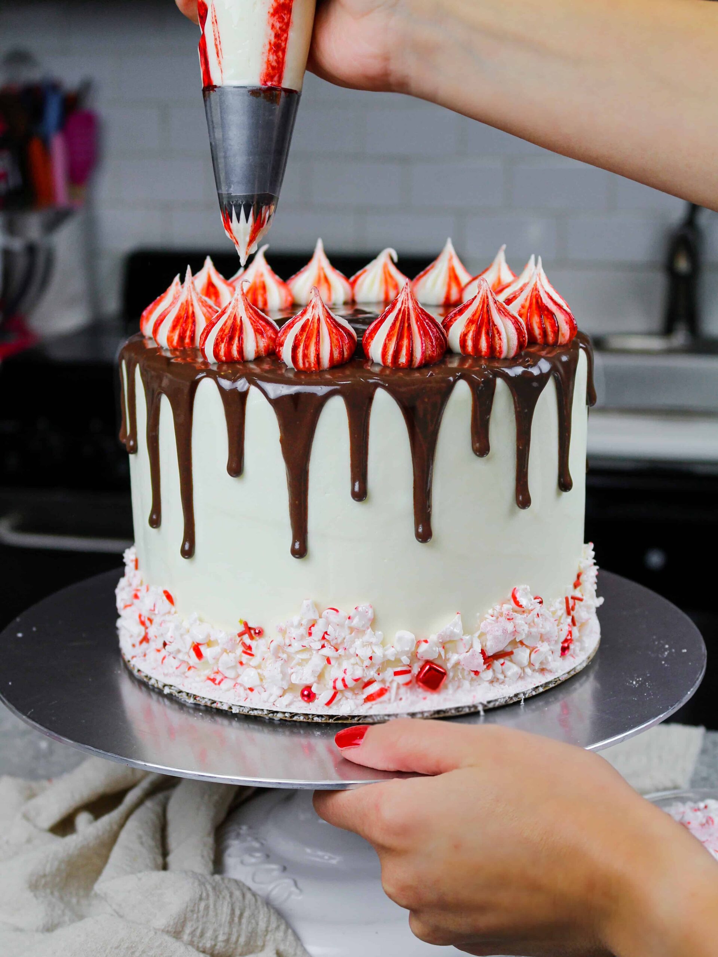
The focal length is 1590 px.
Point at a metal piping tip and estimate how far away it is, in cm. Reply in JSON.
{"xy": [249, 155], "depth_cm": 64.8}
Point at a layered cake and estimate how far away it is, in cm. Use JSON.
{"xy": [358, 489], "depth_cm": 66.2}
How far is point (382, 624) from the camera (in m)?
0.680
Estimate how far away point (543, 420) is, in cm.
69.4
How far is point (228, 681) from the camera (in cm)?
69.7
